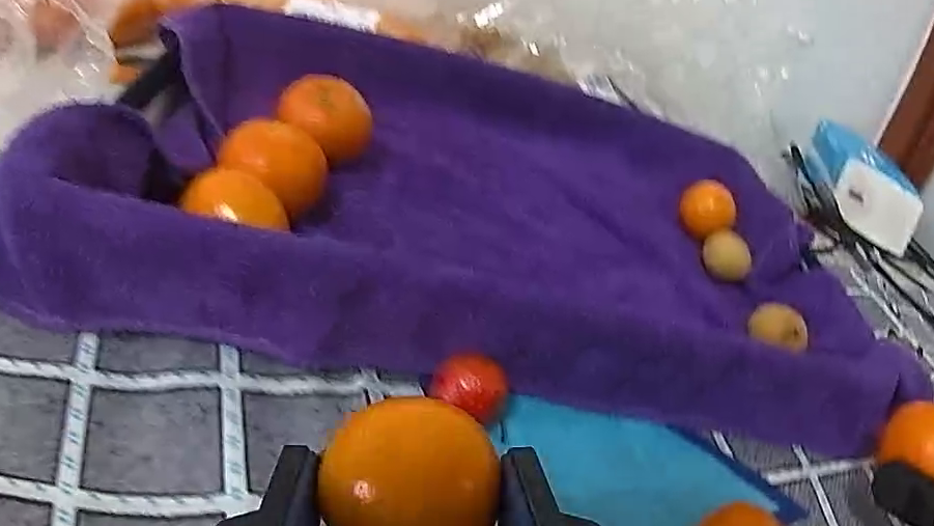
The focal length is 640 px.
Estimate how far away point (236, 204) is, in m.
0.183
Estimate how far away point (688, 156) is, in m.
0.350
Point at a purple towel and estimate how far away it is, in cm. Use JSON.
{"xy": [507, 212], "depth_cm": 27.3}
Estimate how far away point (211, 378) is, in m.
0.169
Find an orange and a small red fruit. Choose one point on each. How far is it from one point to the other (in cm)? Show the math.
Orange: at (408, 473), depth: about 10.1 cm
Small red fruit: at (467, 380), depth: about 17.2 cm
Difference across the image: about 1.7 cm
Depth difference = 17.2 - 10.1 = 7.1 cm
Straight-line distance = sqrt(difference across the image^2 + depth difference^2) = sqrt(1.7^2 + 7.1^2) = 7.3 cm
